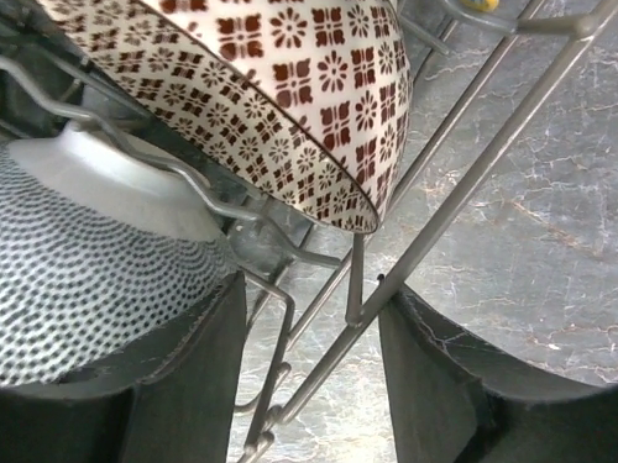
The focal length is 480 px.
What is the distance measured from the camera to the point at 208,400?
0.098 m

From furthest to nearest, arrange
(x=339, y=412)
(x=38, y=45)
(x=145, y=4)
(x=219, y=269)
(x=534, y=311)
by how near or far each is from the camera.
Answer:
1. (x=339, y=412)
2. (x=534, y=311)
3. (x=38, y=45)
4. (x=219, y=269)
5. (x=145, y=4)

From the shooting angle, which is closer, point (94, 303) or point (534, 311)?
point (94, 303)

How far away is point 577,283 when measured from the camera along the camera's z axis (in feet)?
0.705

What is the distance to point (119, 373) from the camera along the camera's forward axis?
76 mm

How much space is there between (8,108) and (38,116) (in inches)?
0.56

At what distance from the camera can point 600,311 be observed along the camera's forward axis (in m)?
0.219

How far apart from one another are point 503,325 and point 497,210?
5.8 centimetres

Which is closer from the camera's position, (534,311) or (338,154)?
(338,154)

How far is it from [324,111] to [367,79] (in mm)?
15

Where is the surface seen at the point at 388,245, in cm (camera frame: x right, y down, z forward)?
(3.6, 0.6, 21.8)

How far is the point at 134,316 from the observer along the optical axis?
12.3 cm

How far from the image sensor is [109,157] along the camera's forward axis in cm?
13.4

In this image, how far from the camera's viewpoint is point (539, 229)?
0.681ft

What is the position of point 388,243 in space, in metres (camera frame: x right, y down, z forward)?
(0.036, 0.006, 0.217)

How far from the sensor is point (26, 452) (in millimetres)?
42

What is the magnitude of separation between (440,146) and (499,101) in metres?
0.028

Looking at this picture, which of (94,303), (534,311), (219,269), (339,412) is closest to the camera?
(94,303)

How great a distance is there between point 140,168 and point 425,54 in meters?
0.116

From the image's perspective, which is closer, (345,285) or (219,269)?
(219,269)

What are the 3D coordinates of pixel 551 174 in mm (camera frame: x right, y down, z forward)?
(101, -24, 199)

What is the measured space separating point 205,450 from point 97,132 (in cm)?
9.2

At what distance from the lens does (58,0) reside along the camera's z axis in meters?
0.126
